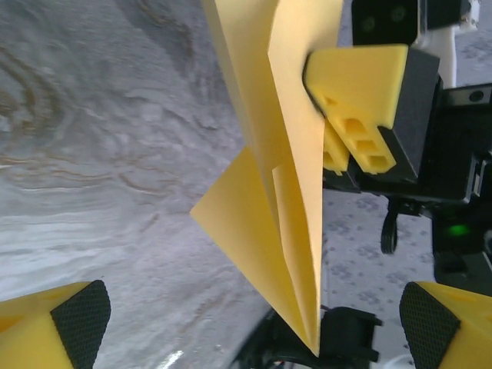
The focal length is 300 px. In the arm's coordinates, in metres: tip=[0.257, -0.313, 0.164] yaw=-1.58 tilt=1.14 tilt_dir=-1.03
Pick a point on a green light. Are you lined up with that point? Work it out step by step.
Green light: at (457, 231)
Going straight down, the gripper lands at: (14, 254)
Error right in the image ≈ 0.200 m
Error up in the image ≈ 0.005 m
Image right, in the arm's axes = (cos(yaw), sin(yaw)) = (cos(-1.58), sin(-1.58)) = (-0.009, -1.000)
Image up, in the arm's axes = (-sin(yaw), cos(yaw)) = (1.000, -0.009)
Move = error right × image right + error up × image up = 0.200 × (-0.009, -1.000) + 0.005 × (1.000, -0.009) = (0.003, -0.200) m
Target = tip + move = (0.257, -0.313) + (0.003, -0.200) = (0.260, -0.513) m
Length of the move = √(0.003² + (-0.200)²) = 0.200 m
Lined up (within 0.02 m)? 0.200 ≥ 0.02, so no
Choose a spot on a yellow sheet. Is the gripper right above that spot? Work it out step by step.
Yellow sheet: at (260, 211)
Going straight down, the gripper lands at: (14, 254)
Error right in the image ≈ 0.038 m
Error up in the image ≈ 0.024 m
Image right, in the arm's axes = (cos(yaw), sin(yaw)) = (cos(-1.58), sin(-1.58)) = (-0.009, -1.000)
Image up, in the arm's axes = (-sin(yaw), cos(yaw)) = (1.000, -0.009)
Move = error right × image right + error up × image up = 0.038 × (-0.009, -1.000) + 0.024 × (1.000, -0.009) = (0.024, -0.038) m
Target = tip + move = (0.257, -0.313) + (0.024, -0.038) = (0.281, -0.351) m
Length of the move = √(0.024² + (-0.038)²) = 0.045 m
Lined up (within 0.02 m)? 0.045 ≥ 0.02, so no
